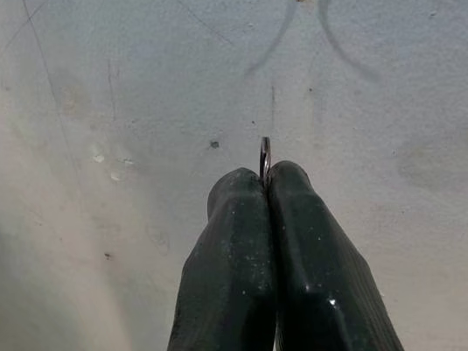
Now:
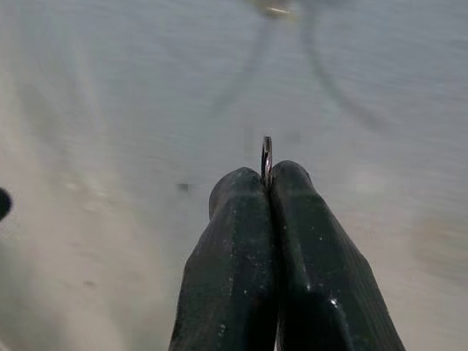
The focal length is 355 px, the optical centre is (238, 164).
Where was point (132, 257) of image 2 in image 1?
[155, 220]
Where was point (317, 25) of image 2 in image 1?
[330, 5]
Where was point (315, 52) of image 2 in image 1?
[328, 25]
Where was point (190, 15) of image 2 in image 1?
[227, 1]
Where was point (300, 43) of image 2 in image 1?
[316, 19]
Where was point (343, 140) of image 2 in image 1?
[348, 91]
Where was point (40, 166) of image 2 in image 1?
[64, 146]
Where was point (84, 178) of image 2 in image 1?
[111, 151]
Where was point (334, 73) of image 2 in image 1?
[342, 40]
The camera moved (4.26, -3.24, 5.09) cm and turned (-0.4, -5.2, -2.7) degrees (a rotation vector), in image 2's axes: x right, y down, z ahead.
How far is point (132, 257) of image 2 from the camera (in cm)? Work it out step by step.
In image 1: (155, 220)
Lens distortion: small
Without the rotation = (155, 220) rotated by (0.4, 5.2, 2.7) degrees = (186, 213)
Disparity in x = 186 - 132 = 54 px
Pixels from centre = 186 - 238 = -52 px
Depth = (focal length * move right - pixels from centre * move ahead) / disparity = (355 * 4.26 - (-52) * 5.09) / 54 = (1512.3 - (-264.68)) / 54 = 1776.98 / 54 = 32.9 cm
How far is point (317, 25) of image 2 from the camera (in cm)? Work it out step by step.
In image 1: (330, 5)
Lens distortion: small
Without the rotation = (330, 5) rotated by (0.4, 5.2, 2.7) degrees = (373, 3)
Disparity in x = 373 - 317 = 56 px
Pixels from centre = 373 - 238 = 135 px
Depth = (focal length * move right - pixels from centre * move ahead) / disparity = (355 * 4.26 - 135 * 5.09) / 56 = (1512.3 - 687.15) / 56 = 825.15 / 56 = 14.7 cm
